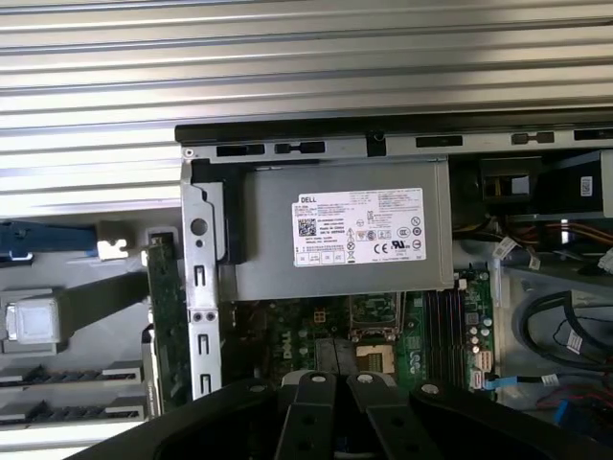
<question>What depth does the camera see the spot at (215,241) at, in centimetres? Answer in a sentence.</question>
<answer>It's 21 cm away.</answer>
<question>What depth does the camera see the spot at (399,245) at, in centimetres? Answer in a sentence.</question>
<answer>It's 22 cm away.</answer>
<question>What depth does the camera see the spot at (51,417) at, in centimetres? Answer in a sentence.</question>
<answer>It's 36 cm away.</answer>
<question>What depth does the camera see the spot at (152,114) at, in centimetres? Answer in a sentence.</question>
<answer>It's 38 cm away.</answer>
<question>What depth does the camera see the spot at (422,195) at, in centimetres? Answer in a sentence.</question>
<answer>It's 22 cm away.</answer>
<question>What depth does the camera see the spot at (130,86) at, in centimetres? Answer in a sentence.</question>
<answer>It's 37 cm away.</answer>
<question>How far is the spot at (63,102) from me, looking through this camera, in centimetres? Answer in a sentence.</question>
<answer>The depth is 38 cm.</answer>
